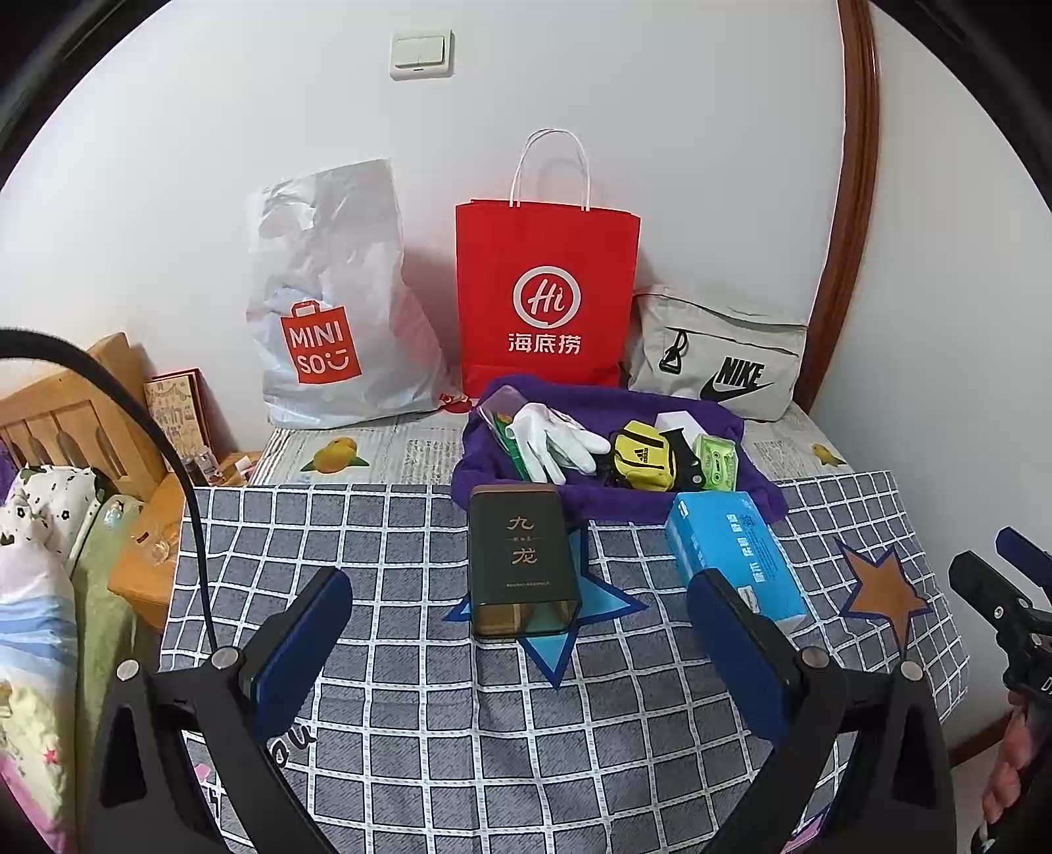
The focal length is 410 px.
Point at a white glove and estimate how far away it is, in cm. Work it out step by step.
Location: (542, 431)
Opposite edges: (511, 423), (591, 474)
Size in pixels = sqrt((591 - 511)^2 + (474 - 423)^2) = 95 px
Actual size: about 10.2 cm
Depth = focal length * actual size / size in pixels = 410 * 10.2 / 95 = 44.0 cm
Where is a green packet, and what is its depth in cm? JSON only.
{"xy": [717, 454], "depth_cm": 43.9}
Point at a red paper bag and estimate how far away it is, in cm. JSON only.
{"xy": [546, 277], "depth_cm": 46.7}
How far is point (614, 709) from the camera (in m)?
0.259
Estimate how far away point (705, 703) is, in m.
0.258
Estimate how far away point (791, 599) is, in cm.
27.2
